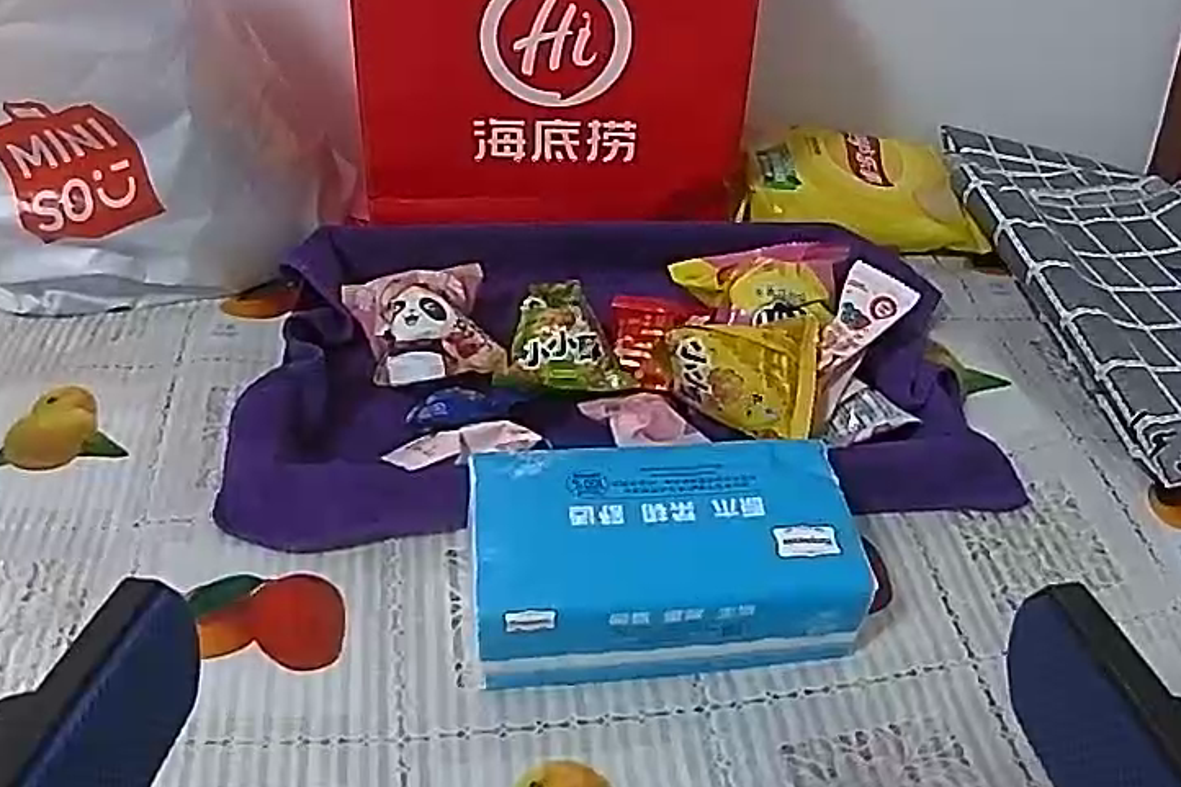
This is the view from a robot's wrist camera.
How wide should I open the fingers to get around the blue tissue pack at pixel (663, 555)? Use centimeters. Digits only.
9.5
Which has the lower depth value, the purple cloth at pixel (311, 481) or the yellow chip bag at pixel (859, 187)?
purple cloth
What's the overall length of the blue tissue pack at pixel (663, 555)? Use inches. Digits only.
6.1
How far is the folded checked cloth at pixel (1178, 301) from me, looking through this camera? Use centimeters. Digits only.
61.6
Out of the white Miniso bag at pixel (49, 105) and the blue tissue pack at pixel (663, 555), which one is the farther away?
white Miniso bag
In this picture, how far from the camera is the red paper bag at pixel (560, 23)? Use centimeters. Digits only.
54.5
